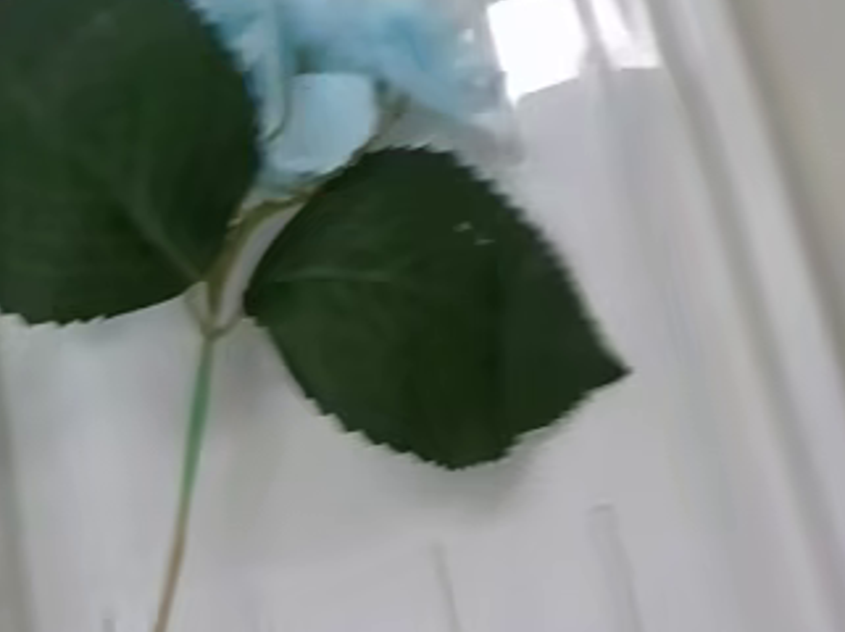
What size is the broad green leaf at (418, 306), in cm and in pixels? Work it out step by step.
Actual size ≈ 8.8 cm
Opposite edges: (331, 182), (514, 443)
Apparent size = sqrt((514 - 331)^2 + (443 - 182)^2) = 319 px
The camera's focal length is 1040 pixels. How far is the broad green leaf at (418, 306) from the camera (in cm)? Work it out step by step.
Depth = focal length * actual size / apparent size = 1040 * 8.8 / 319 = 28.7 cm
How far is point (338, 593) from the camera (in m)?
0.309
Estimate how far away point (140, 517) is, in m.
0.326
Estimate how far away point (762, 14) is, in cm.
32.6
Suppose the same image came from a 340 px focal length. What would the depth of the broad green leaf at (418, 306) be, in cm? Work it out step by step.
Depth = focal length * actual size / apparent size = 340 * 8.8 / 319 = 9.4 cm
